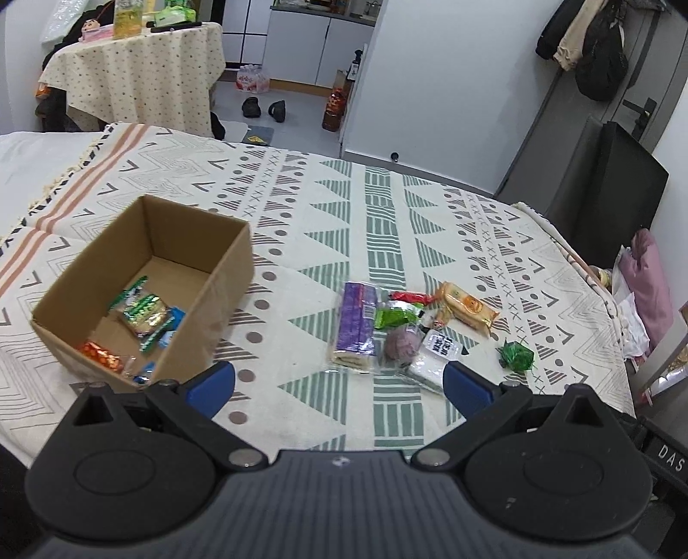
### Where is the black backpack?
The black backpack is hanging on the grey door.

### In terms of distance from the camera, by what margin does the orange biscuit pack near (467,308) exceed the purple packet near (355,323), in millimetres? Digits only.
62

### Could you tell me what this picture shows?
A black gripper reaches over a patterned cloth with several wrapped snacks and an open cardboard box, with a room and a doorway behind.

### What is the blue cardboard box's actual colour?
Brown

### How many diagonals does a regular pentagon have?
Five diagonals

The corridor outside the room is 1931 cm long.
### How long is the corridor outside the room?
1931 cm

